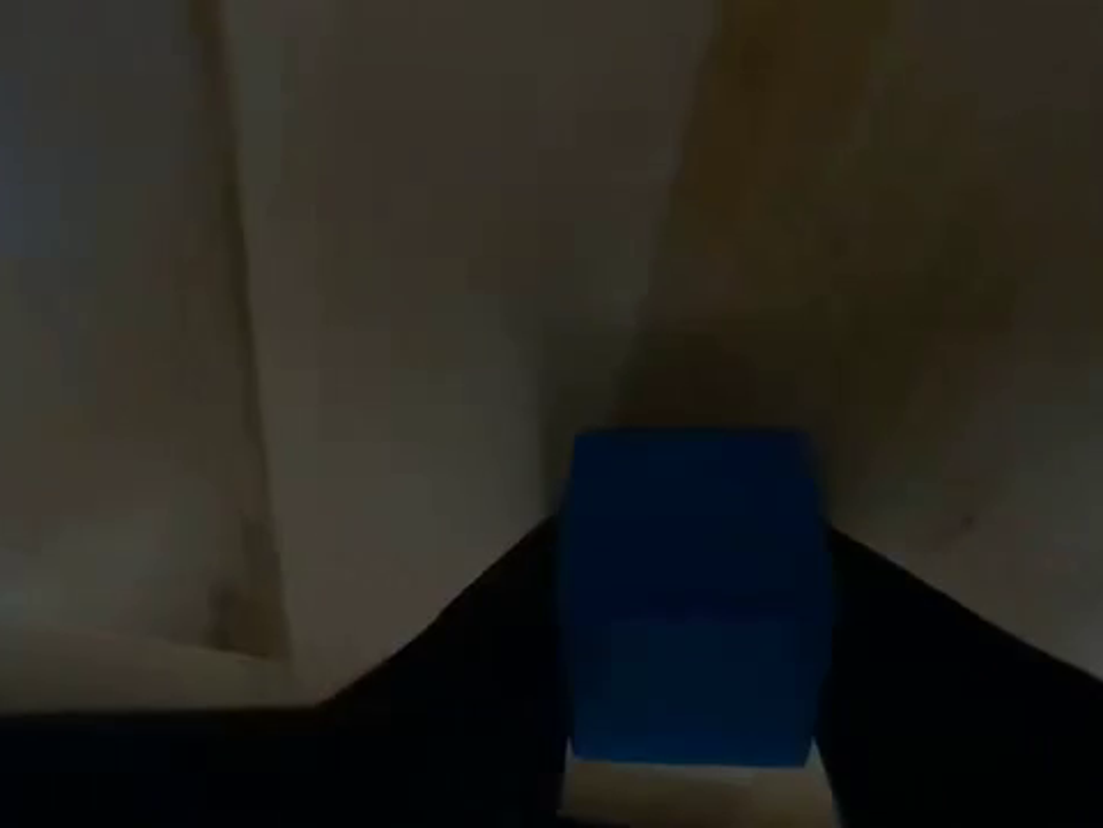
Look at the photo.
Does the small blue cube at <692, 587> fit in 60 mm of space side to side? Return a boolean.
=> true
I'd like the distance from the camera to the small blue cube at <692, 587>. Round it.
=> about 8 cm
